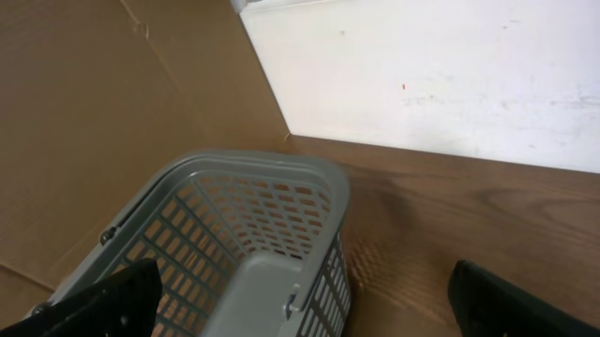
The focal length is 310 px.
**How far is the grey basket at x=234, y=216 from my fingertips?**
0.447 m

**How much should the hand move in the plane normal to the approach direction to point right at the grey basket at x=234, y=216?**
0.116 m to the left / 0.233 m down

